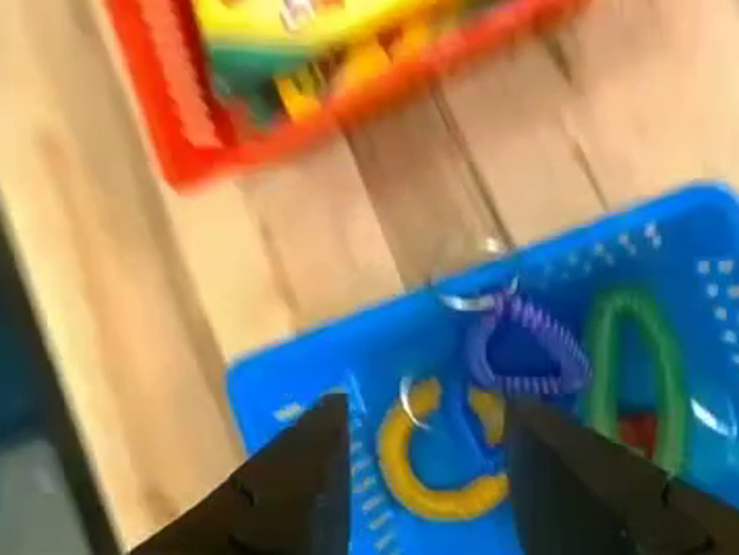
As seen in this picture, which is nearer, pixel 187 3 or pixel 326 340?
pixel 326 340

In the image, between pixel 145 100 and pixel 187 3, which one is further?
pixel 187 3

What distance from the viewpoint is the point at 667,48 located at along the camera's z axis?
20.9 centimetres

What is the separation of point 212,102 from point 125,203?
87 millimetres

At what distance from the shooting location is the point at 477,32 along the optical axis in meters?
0.177

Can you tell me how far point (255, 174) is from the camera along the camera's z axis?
0.896 ft

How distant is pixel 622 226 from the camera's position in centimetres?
16.4

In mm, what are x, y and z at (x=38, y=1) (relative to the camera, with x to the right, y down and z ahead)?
(-154, -128, 318)

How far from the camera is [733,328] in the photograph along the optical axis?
17.8cm

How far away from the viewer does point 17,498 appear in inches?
41.49

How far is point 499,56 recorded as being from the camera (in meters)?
0.230

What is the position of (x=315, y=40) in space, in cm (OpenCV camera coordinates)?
(-1.7, -7.3, 21.2)

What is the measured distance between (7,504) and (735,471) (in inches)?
44.33

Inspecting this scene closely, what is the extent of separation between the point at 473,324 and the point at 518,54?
0.092 m

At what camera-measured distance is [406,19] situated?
206mm

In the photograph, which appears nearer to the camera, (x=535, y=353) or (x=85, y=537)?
(x=535, y=353)

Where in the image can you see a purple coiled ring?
(528,353)

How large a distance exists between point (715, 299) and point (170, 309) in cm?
21.3
